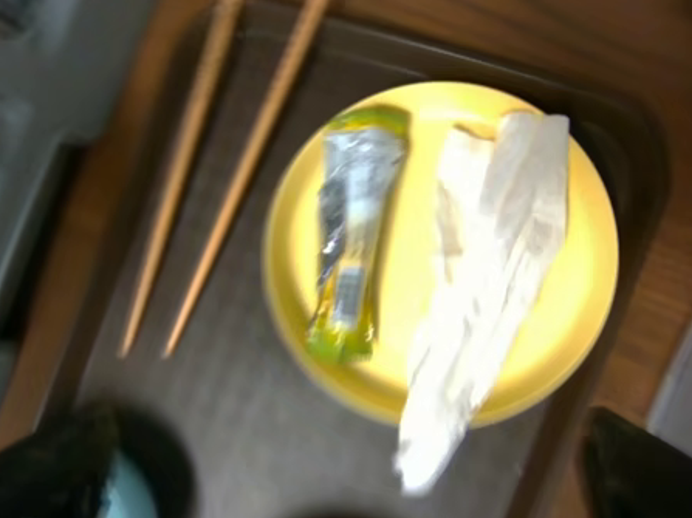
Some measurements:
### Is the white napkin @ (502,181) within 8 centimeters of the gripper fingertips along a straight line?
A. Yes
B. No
B.

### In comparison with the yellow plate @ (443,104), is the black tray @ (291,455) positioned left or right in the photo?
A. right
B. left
B.

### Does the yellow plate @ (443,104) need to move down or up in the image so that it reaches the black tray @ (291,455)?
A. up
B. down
B.

